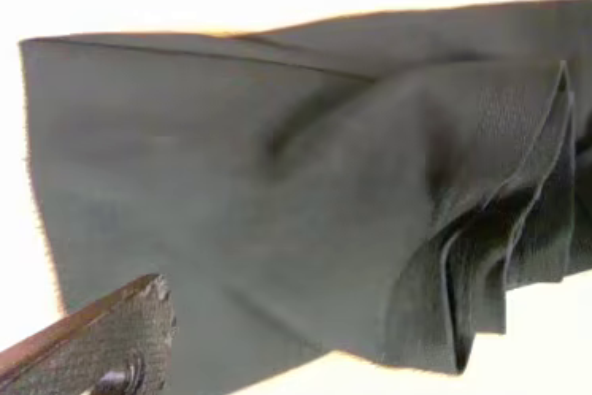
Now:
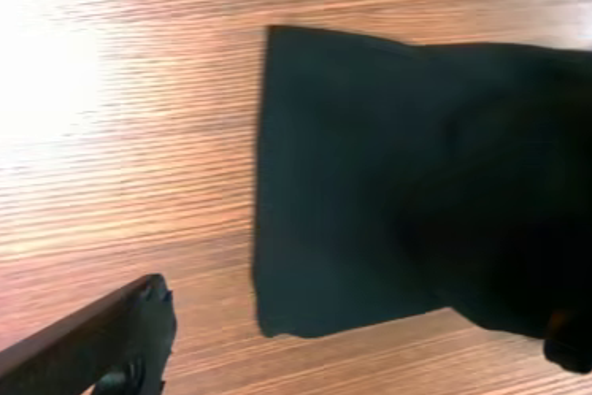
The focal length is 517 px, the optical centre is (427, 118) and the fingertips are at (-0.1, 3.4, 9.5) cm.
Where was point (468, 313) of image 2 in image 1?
[367, 350]
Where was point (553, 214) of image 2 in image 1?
[449, 218]
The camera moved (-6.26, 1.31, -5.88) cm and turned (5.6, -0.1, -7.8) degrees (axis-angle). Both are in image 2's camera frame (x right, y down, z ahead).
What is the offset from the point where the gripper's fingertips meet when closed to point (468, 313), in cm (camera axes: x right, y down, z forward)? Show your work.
Same point in image 1: (367, 350)
Lens distortion: small
Without the rotation = (367, 350) rotated by (-5.6, 0.1, 7.8) degrees = (329, 402)
Disparity in x = 329 − 468 = -139 px
Pixels from centre = 329 − 427 = -98 px
Depth = (focal length × move right − pixels from centre × move ahead) / disparity = (517 × (-6.26) − (-98) × (-5.88)) / (-139) = (-3236.42 − 576.24) / (-139) = -3812.66 / (-139) = 27.4 cm
Right of the camera = (x − centre x) × depth / focal length = (468 − 427) × 27.4 / 517 = 2.2 cm
Down from the camera = (y − centre y) × depth / focal length = (313 − 118) × 27.4 / 517 = 10.3 cm
Offset = (right, down, depth) − fingertips = (2.2, 10.3, 27.4) − (-0.1, 3.4, 9.5) = (2.3, 6.9, 17.9) cm
Is that point where the fingertips would close? no
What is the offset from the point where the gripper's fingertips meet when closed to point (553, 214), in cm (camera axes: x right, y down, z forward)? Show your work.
Same point in image 1: (449, 218)
Lens distortion: small
Without the rotation = (449, 218) rotated by (-5.6, 0.1, 7.8) degrees = (433, 274)
Disparity in x = 433 − 553 = -120 px
Pixels from centre = 433 − 427 = 6 px
Depth = (focal length × move right − pixels from centre × move ahead) / disparity = (517 × (-6.26) − 6 × (-5.88)) / (-120) = (-3236.42 − (-35.28)) / (-120) = -3201.14 / (-120) = 26.7 cm
Right of the camera = (x − centre x) × depth / focal length = (553 − 427) × 26.7 / 517 = 6.5 cm
Down from the camera = (y − centre y) × depth / focal length = (214 − 118) × 26.7 / 517 = 5.0 cm
Offset = (right, down, depth) − fingertips = (6.5, 5.0, 26.7) − (-0.1, 3.4, 9.5) = (6.6, 1.6, 17.2) cm
Is that point where the fingertips would close? no
